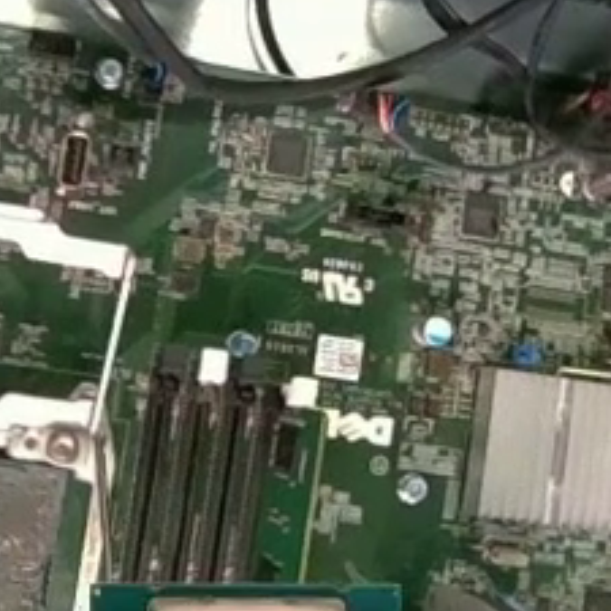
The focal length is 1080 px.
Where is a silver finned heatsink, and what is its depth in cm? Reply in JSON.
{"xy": [558, 443], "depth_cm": 29.5}
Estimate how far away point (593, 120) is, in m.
0.306
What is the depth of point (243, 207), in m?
0.295
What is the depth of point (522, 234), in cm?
30.7
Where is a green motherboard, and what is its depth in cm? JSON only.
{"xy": [270, 191], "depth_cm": 29.7}
